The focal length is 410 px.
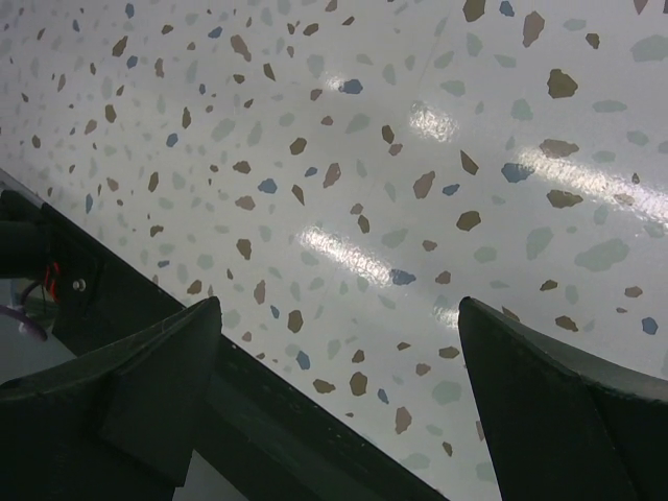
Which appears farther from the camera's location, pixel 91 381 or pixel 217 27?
pixel 217 27

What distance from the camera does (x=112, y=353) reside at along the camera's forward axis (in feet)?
0.30

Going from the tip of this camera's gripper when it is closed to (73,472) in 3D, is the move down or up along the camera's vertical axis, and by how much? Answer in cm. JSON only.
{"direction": "down", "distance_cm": 1.9}

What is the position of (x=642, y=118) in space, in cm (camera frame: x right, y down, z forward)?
(16.9, -7.8, 22.9)

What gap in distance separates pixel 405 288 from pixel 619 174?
0.481 feet

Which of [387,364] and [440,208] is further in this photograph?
[387,364]

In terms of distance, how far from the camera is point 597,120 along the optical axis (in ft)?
0.78

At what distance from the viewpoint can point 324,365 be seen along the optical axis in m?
0.32

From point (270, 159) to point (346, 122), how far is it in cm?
7.1

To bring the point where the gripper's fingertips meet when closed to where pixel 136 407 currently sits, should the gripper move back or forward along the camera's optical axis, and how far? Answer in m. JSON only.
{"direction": "back", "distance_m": 0.062}

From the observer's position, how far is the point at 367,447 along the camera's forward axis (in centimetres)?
30.6

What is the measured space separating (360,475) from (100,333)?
308 millimetres

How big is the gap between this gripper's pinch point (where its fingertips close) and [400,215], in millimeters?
156

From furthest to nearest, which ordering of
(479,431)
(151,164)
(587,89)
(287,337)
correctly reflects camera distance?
(151,164), (287,337), (479,431), (587,89)

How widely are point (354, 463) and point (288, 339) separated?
0.11 m

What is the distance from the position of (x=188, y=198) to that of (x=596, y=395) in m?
0.37

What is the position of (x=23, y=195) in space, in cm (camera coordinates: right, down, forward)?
(-38.6, -7.4, 49.1)

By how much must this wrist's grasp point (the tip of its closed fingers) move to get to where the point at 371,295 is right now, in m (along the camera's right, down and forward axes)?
(0.023, 0.011, 0.154)

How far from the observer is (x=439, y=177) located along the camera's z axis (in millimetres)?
279

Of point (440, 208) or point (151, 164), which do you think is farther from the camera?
point (151, 164)

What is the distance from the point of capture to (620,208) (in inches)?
9.23

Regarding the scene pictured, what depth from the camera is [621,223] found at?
0.770 feet

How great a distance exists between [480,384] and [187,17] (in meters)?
0.40

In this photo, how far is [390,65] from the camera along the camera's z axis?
291mm

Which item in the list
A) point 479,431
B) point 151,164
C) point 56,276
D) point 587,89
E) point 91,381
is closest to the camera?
point 91,381

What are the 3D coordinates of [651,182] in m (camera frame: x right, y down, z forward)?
(0.174, -0.042, 0.228)

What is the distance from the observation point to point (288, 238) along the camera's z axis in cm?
33.3
